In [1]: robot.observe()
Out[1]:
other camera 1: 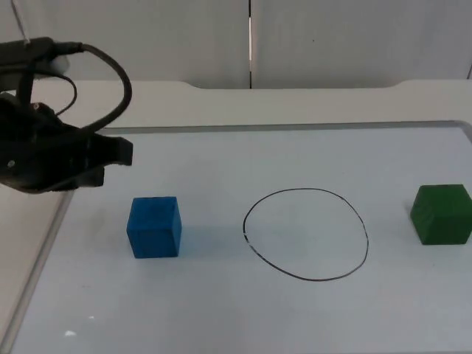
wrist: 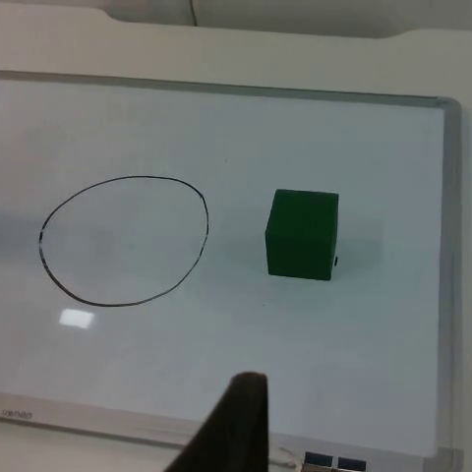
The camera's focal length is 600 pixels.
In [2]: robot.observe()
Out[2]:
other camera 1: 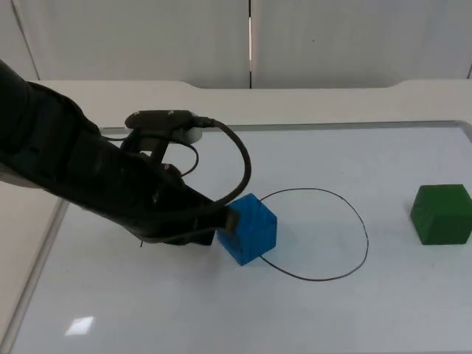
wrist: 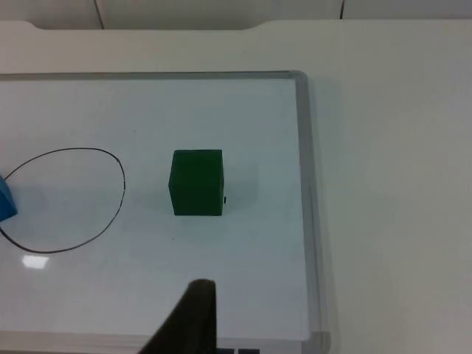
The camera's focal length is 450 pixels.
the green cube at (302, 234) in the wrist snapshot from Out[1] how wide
51 mm.

